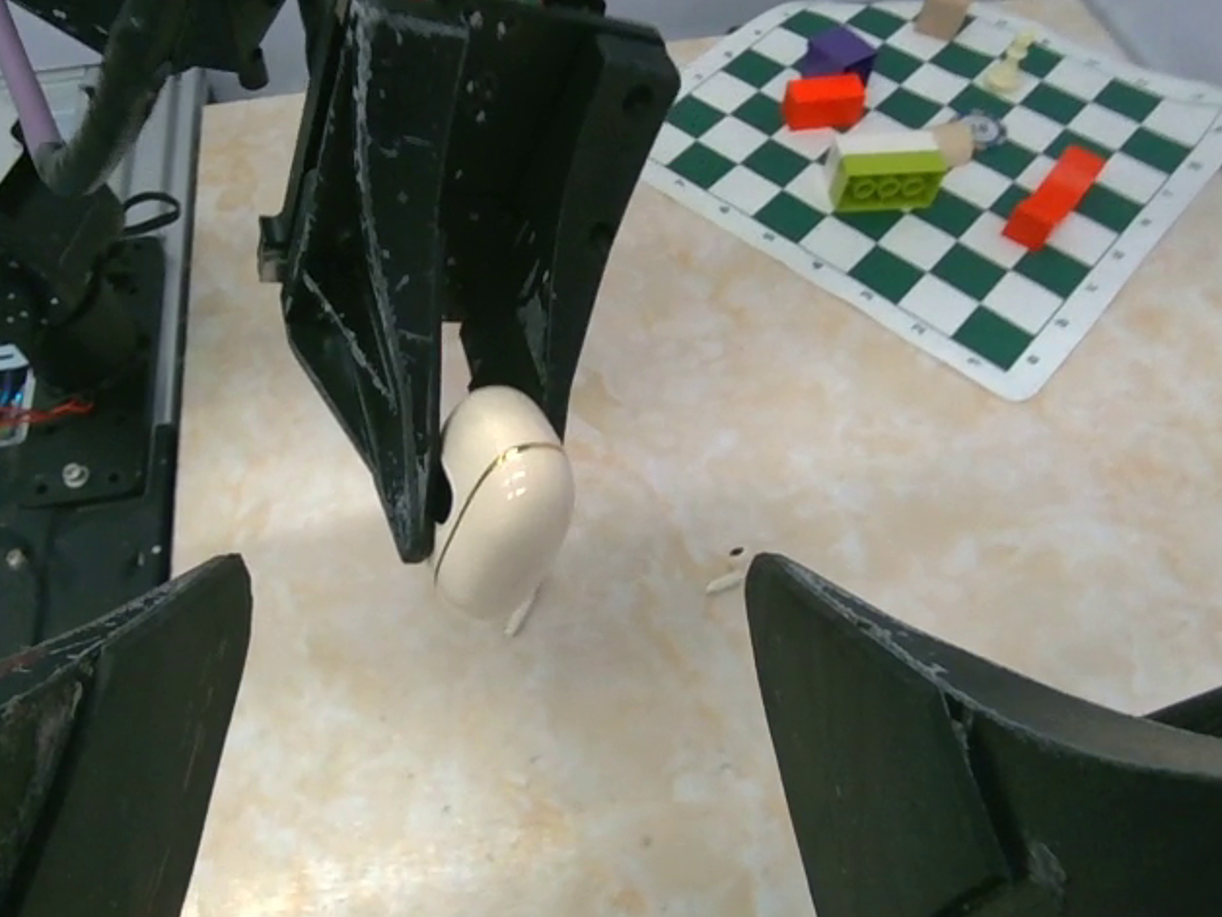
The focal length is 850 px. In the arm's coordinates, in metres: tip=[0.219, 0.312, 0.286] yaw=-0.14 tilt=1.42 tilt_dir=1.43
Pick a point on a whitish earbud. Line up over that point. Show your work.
Whitish earbud: pixel (501, 536)
Going straight down, the gripper lands at: (512, 822)
Gap right in the image ≈ 0.000 m
Gap up in the image ≈ 0.022 m
Image right, in the arm's axes = (cos(yaw), sin(yaw)) = (cos(-0.14), sin(-0.14)) = (0.990, -0.140)
Image up, in the arm's axes = (-sin(yaw), cos(yaw)) = (0.140, 0.990)
Move = gap right × image right + gap up × image up = 0.000 × (0.990, -0.140) + 0.022 × (0.140, 0.990) = (0.003, 0.022) m
Target = tip + move = (0.219, 0.312) + (0.003, 0.022) = (0.222, 0.334) m
Length of the move = √(0.003² + 0.022²) = 0.022 m
Lined up to begin with (within 0.02 m)? 0.022 ≥ 0.02, so no
